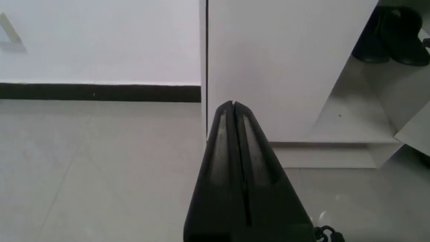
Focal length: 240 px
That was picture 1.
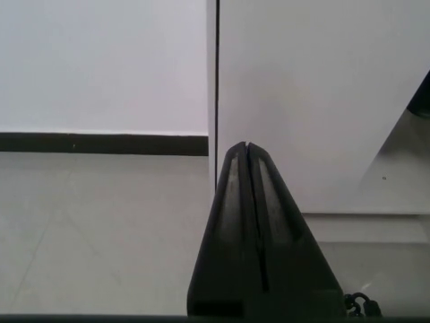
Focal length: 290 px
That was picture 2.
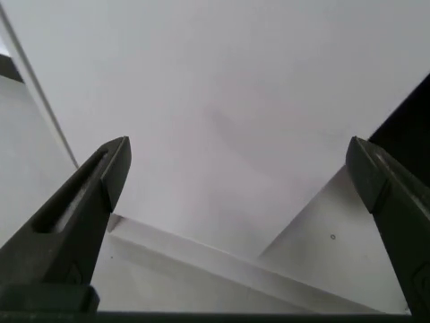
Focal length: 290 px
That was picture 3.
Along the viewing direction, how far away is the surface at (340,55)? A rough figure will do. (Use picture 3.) 15 cm
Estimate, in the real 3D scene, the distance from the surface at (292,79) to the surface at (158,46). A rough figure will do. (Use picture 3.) 8 cm
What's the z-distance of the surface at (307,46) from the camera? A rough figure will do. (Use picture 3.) 15 cm
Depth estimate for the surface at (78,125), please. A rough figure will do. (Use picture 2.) 76 cm
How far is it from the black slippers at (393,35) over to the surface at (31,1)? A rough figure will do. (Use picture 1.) 87 cm
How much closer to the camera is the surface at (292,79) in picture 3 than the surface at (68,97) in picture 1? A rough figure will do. 65 cm
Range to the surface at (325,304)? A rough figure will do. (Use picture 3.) 57 cm
